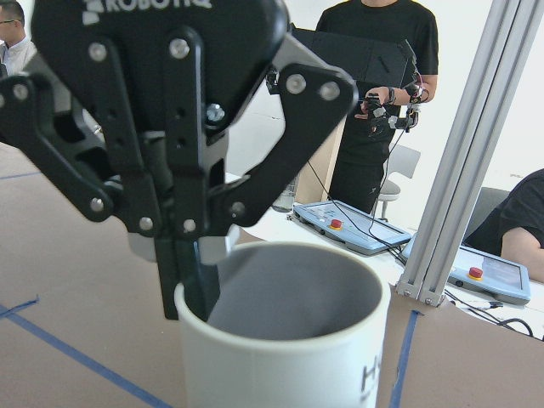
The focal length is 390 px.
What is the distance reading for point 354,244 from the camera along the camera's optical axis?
1.019 m

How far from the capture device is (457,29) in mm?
2158

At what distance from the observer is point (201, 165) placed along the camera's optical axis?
0.458ft

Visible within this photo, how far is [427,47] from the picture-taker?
1500 millimetres

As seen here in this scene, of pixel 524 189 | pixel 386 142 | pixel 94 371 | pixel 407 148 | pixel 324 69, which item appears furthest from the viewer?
pixel 407 148

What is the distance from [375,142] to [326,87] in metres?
1.460

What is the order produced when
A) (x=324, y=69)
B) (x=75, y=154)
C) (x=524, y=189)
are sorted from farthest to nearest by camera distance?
(x=524, y=189) → (x=75, y=154) → (x=324, y=69)

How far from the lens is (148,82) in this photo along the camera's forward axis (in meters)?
0.135

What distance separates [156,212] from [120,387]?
0.926 ft

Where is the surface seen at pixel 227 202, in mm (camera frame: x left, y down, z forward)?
(17, 0, 146)

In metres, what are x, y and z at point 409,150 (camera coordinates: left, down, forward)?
(-0.693, -0.268, 2.002)

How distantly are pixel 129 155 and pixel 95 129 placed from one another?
0.119ft

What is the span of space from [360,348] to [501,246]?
120.4 centimetres

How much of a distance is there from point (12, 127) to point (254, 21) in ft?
0.320

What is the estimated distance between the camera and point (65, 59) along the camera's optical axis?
0.437 feet

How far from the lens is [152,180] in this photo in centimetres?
14.8

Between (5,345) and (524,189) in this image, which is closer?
(5,345)

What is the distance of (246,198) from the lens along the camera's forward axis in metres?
0.143

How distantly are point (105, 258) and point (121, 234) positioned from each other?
0.088 metres

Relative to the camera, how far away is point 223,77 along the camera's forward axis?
12.9 centimetres

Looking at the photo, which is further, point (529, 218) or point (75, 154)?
point (529, 218)

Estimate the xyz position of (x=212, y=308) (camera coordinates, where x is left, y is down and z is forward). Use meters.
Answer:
(0.027, 0.048, 0.176)

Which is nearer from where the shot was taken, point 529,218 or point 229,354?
point 229,354
